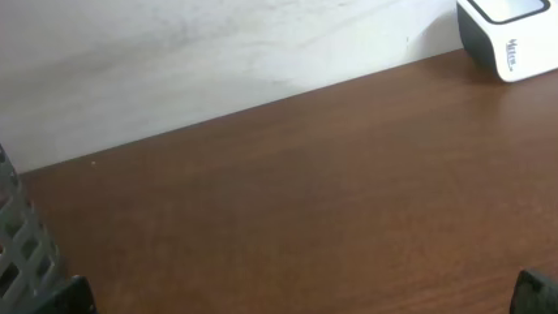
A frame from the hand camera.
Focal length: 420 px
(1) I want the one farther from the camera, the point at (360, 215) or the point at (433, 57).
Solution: The point at (433, 57).
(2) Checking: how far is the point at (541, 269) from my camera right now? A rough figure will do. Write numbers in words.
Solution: Twenty-seven centimetres.
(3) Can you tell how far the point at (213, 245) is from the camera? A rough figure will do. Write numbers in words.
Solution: Forty-one centimetres.
